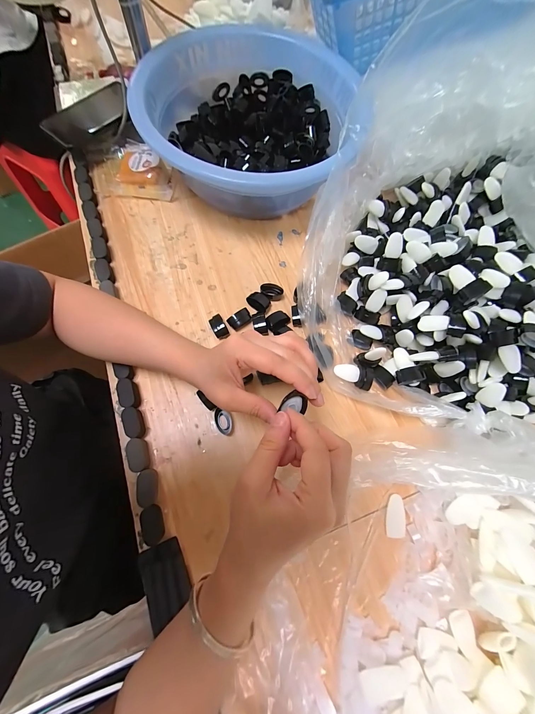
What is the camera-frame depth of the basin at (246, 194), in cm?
42.9
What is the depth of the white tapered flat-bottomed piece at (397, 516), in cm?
30.9
